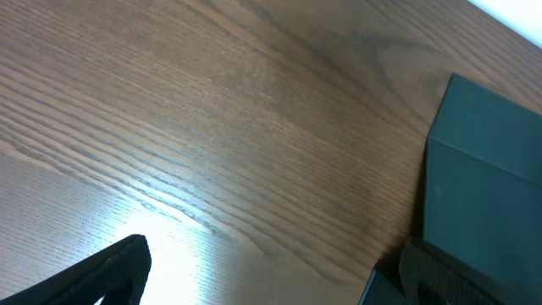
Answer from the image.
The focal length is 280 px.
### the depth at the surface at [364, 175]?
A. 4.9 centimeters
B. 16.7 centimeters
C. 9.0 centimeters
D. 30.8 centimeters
D.

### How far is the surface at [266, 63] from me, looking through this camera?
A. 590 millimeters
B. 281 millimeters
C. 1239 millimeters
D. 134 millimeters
B.

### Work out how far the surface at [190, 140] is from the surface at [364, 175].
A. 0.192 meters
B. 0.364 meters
A.

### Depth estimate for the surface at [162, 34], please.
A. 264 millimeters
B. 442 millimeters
A.

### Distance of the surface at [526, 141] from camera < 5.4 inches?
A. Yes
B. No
B.

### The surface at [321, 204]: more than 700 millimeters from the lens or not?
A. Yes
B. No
B.

